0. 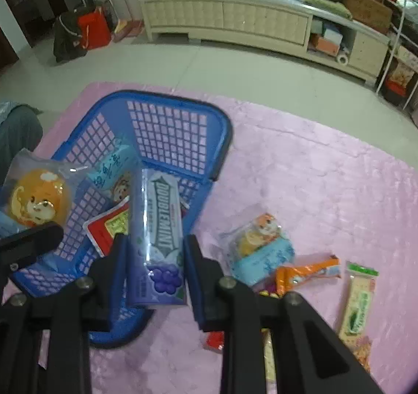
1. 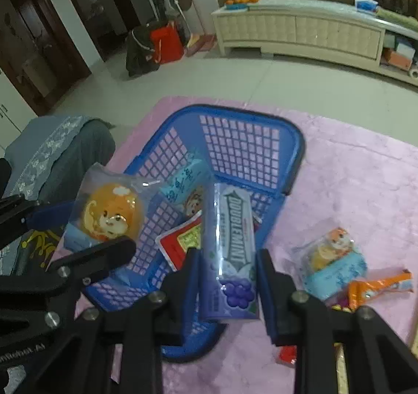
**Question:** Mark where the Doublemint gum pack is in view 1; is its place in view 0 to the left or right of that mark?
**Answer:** left

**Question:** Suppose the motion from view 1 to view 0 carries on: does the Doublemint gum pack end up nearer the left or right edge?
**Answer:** left

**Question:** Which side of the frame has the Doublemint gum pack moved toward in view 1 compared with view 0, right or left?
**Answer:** right

